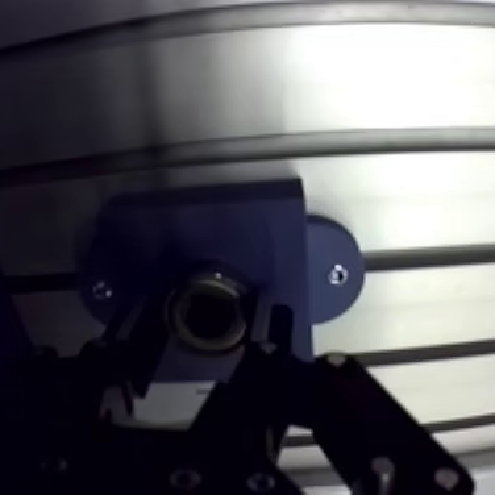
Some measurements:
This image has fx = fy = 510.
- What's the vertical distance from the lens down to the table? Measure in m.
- 0.19 metres
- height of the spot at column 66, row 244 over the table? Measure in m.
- 0.00 metres
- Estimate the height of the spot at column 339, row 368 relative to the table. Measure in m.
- 0.09 metres
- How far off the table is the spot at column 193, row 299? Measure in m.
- 0.03 metres
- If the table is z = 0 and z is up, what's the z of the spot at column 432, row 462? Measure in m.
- 0.12 metres
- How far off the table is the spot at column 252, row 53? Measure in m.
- 0.00 metres
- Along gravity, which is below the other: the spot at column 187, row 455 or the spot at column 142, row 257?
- the spot at column 142, row 257
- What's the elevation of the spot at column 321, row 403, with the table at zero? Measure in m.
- 0.09 metres
